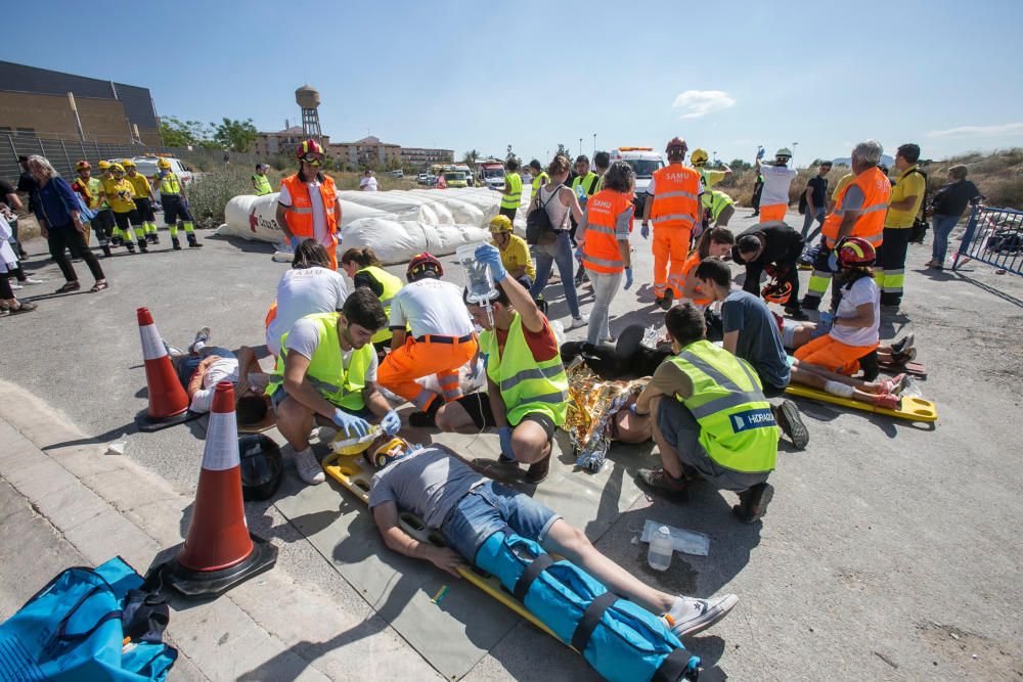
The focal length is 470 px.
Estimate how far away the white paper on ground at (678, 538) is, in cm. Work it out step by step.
Endpoints: (641, 530), (709, 548)
Real size ≈ 35.6 cm
Size in the image = √((709 − 641)² + (548 − 530)²) = 70 px
Depth = focal length × real size / size in the image = 470 × 35.6 / 70 = 239.0 cm
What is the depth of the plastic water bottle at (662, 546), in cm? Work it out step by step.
Endpoints: (660, 525), (660, 571)
Real size ≈ 22.3 cm
Size in the image = 571 − 525 = 46 px
Depth = focal length × real size / size in the image = 470 × 22.3 / 46 = 227.8 cm
